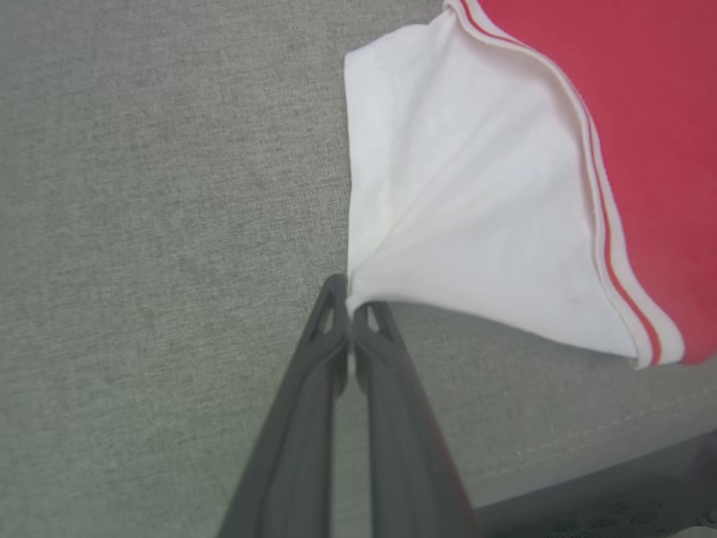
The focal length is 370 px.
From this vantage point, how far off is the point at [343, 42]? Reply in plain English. The camera is 15.7 cm from the point at [343, 42].
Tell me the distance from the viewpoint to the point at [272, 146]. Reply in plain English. The camera is 14.5 cm from the point at [272, 146].
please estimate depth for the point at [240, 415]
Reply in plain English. I'd estimate 12.6 cm.
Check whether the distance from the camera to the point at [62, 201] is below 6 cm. no
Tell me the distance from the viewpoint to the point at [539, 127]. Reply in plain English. 14.4 cm or so.
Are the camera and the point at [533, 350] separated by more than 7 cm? yes
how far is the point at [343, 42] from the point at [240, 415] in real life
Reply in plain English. Close to 15.6 cm.
